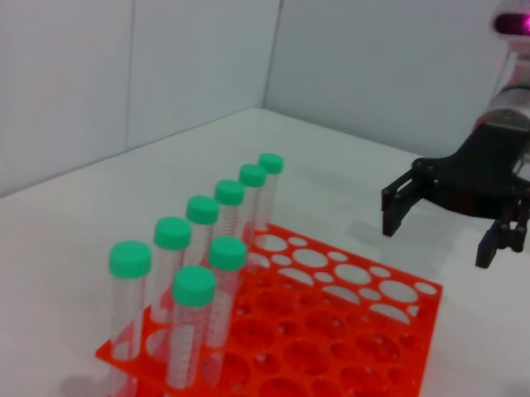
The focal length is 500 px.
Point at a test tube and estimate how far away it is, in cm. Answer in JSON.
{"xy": [194, 284], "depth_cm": 24.7}
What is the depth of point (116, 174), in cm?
60.7
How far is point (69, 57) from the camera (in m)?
0.54
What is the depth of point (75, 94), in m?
0.57
